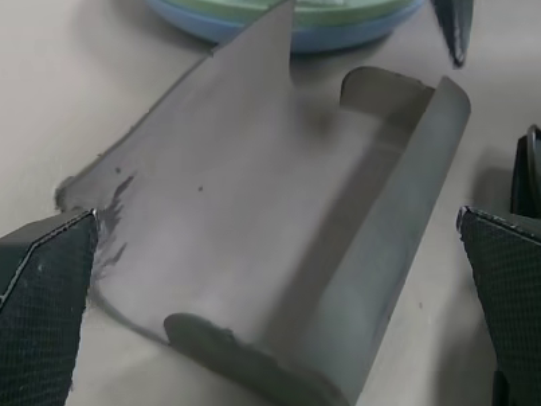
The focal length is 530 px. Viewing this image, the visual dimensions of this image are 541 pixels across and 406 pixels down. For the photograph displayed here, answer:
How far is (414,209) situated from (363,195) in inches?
1.31

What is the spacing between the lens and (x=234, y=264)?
0.573 ft

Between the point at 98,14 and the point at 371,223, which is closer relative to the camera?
the point at 371,223

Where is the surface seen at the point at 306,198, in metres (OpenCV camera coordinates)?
(0.013, -0.002, 0.202)

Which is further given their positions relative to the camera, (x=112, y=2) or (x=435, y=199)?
(x=112, y=2)

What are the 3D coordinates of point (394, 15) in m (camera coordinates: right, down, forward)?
(0.060, -0.091, 0.258)

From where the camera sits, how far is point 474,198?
0.678 ft

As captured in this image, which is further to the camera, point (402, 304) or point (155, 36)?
point (155, 36)

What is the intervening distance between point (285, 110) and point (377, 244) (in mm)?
93

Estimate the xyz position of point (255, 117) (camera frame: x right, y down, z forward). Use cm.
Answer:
(-0.6, -3.5, 21.4)

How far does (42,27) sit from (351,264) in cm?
22.7

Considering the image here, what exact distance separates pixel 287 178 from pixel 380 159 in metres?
0.041

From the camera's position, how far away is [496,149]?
0.751 feet

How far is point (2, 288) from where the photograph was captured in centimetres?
6.4

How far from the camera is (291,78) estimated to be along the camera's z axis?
0.251 metres

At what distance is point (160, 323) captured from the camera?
0.154m

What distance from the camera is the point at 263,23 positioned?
202 millimetres

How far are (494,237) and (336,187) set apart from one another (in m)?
0.115

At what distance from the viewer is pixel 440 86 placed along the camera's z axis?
0.214 m

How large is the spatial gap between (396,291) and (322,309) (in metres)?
0.029

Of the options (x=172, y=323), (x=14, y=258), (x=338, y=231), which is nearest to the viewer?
(x=14, y=258)

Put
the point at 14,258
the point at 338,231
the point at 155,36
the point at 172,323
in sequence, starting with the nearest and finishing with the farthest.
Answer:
the point at 14,258 < the point at 172,323 < the point at 338,231 < the point at 155,36

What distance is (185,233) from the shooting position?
17.8 cm
